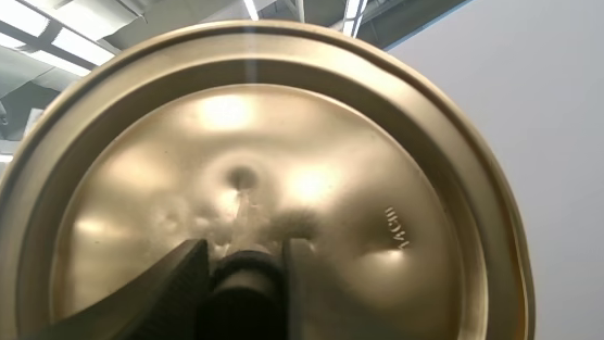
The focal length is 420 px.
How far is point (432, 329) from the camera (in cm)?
13.3
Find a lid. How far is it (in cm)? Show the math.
Position in the image: (238, 136)
Edge pixels: (8, 170), (521, 232)
Span in pixels = √((521 − 8)² + (232 − 170)²) = 517 px
Physical span ≈ 16.2 cm
Depth = focal length × physical span / span in pixels = 420 × 16.2 / 517 = 13.2 cm
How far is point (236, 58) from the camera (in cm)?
13.6
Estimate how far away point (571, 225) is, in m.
0.427
